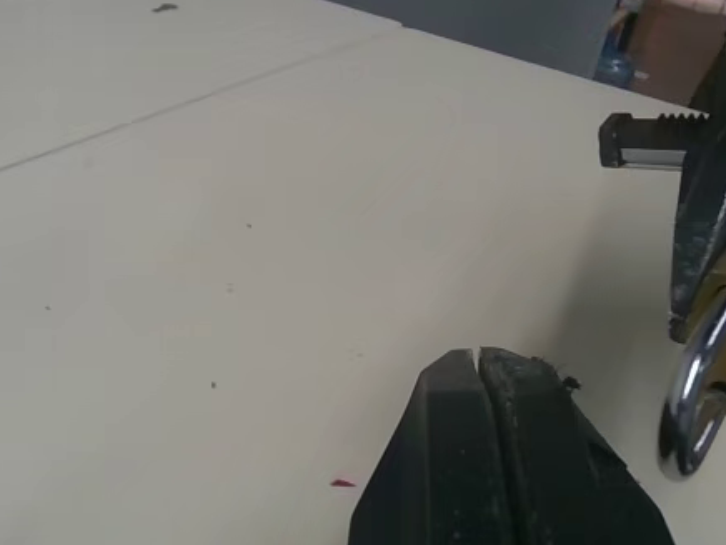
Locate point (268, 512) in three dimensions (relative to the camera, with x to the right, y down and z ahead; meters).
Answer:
(-0.025, 0.064, 0.172)

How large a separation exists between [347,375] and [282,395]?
2.4 cm

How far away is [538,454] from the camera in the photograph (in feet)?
0.216

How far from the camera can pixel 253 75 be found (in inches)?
17.49

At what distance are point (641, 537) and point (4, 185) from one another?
11.82 inches

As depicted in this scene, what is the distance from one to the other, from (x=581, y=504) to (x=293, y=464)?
136 millimetres

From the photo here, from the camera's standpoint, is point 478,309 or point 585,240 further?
point 585,240

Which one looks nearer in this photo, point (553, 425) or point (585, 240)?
point (553, 425)

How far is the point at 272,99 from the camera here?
412 mm

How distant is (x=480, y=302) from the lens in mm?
264

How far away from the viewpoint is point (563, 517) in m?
0.059

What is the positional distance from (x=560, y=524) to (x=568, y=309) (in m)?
0.219

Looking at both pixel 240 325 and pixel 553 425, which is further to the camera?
pixel 240 325

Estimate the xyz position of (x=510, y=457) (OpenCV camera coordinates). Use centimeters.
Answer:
(1.5, 1.9, 6.6)

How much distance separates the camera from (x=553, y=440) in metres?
0.068

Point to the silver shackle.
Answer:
(695, 404)

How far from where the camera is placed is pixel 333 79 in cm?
46.3

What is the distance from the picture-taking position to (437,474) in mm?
64
